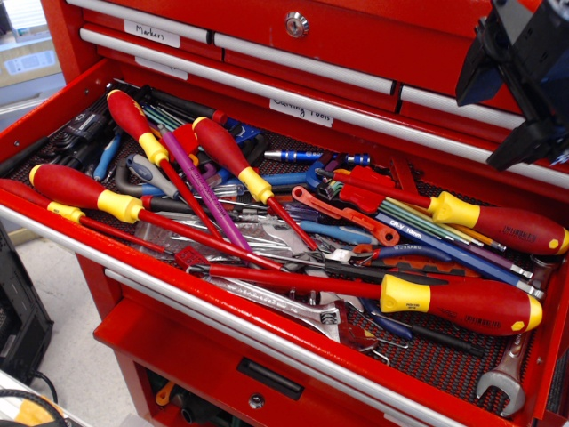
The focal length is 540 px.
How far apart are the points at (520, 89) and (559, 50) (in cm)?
4.3
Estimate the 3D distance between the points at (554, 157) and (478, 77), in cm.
7.7
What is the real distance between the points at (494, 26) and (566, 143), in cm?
8.3
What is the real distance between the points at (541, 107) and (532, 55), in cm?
3.3
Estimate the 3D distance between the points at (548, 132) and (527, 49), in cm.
4.5
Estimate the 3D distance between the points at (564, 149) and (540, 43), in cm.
5.8
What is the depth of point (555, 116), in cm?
29.1
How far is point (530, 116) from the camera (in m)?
0.305
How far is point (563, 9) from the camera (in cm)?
24.7
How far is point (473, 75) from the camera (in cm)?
33.7
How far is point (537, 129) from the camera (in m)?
0.291
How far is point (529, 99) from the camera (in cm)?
30.4
